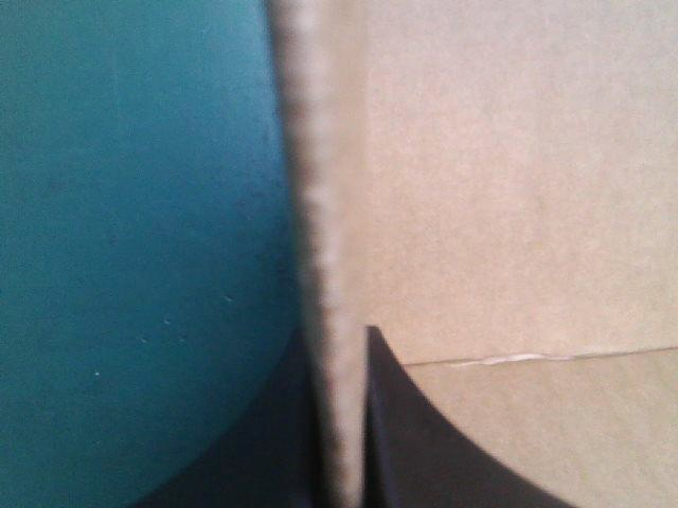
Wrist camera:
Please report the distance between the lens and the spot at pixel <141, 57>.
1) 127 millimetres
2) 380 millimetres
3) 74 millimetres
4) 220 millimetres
4)
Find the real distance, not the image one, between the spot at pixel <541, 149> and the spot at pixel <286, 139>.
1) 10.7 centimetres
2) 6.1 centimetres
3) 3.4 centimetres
1)
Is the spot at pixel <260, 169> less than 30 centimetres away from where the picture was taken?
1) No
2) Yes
2)
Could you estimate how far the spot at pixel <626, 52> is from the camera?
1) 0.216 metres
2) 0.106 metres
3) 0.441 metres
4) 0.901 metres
1)
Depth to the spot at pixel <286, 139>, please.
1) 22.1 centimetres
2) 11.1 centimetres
1)
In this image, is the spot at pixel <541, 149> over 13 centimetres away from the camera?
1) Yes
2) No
1)
